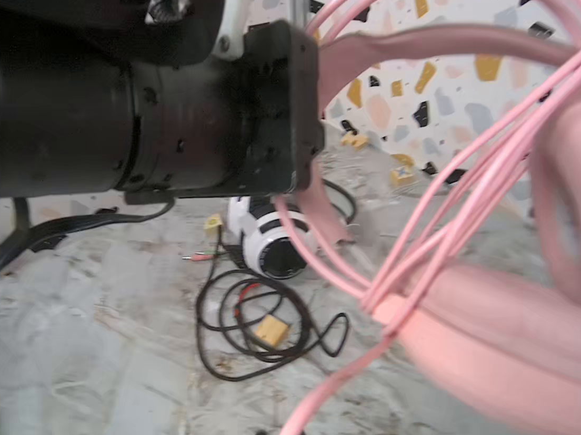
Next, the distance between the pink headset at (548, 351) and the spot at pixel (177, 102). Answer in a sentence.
A straight line from the pink headset at (548, 351) to the spot at pixel (177, 102) would be 16.6 centimetres long.
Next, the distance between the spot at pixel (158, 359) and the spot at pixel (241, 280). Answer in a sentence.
A straight line from the spot at pixel (158, 359) to the spot at pixel (241, 280) would be 14.3 centimetres long.
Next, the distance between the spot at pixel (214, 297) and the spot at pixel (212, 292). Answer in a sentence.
A straight line from the spot at pixel (214, 297) to the spot at pixel (212, 292) would be 0.7 centimetres long.
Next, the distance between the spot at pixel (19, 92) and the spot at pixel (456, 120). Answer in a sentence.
A straight line from the spot at pixel (19, 92) to the spot at pixel (456, 120) would be 62.3 centimetres long.
